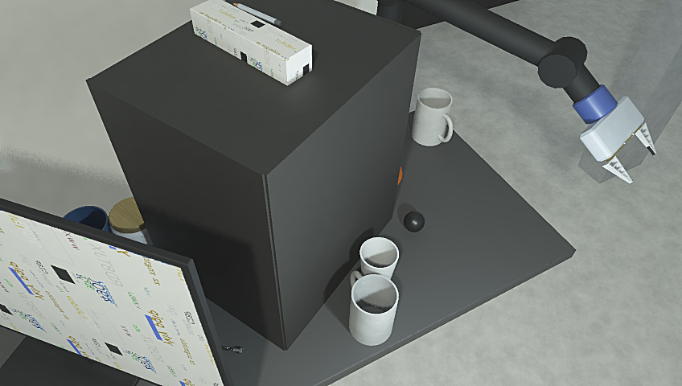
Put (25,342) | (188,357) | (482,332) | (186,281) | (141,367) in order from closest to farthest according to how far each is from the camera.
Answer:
(186,281) < (188,357) < (141,367) < (25,342) < (482,332)

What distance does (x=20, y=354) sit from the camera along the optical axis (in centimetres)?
85.0

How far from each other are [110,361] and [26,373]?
0.650 feet

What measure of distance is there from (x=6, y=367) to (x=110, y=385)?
0.585ft

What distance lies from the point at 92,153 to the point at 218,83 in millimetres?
760

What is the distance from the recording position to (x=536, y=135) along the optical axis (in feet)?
7.749

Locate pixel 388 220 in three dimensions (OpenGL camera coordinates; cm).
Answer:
(9.9, -5.8, -106.7)

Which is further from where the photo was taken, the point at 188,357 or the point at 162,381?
the point at 162,381

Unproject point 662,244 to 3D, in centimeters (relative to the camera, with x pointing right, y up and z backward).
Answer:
(122.6, -19.5, -196.1)

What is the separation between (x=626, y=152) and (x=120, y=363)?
2028mm

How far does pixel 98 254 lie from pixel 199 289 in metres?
0.104

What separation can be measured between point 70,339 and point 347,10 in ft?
2.082

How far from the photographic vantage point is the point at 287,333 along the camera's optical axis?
84.0cm

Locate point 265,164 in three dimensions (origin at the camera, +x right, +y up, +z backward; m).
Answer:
(-0.083, 0.032, -0.568)

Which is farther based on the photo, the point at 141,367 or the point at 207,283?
the point at 207,283

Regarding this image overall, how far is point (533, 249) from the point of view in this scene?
3.390 feet

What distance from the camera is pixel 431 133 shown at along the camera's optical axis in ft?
3.943

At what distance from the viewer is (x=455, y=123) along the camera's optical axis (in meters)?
2.404

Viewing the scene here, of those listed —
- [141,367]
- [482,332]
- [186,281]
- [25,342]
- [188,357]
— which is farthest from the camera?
[482,332]

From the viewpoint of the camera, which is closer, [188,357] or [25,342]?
[188,357]

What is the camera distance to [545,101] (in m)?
2.533

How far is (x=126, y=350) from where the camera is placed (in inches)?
26.73

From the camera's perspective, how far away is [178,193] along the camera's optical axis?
71.5 cm
